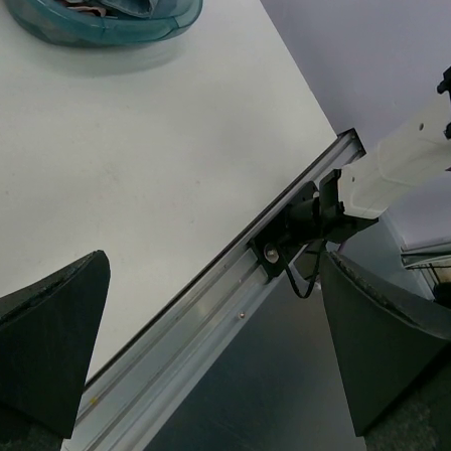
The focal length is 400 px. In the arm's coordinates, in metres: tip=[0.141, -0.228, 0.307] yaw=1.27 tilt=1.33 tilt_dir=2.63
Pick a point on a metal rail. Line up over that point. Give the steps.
Metal rail: at (241, 281)
Spot straight below the gripper: (19, 319)
Error right in the image: about 0.268 m
Error up in the image: about 0.073 m
Image right, in the arm's axes = (cos(yaw), sin(yaw)) = (cos(1.27), sin(1.27)) = (0.296, 0.955)
Image up, in the arm's axes = (-sin(yaw), cos(yaw)) = (-0.955, 0.296)
Move = error right * image right + error up * image up = 0.268 * (0.296, 0.955) + 0.073 * (-0.955, 0.296) = (0.010, 0.278) m
Target = tip + move = (0.141, -0.228) + (0.010, 0.278) = (0.151, 0.050) m
Distance to move = sqrt(0.010^2 + 0.278^2) = 0.278 m
Lined up before the move (within 0.02 m)? 0.278 >= 0.02, so no
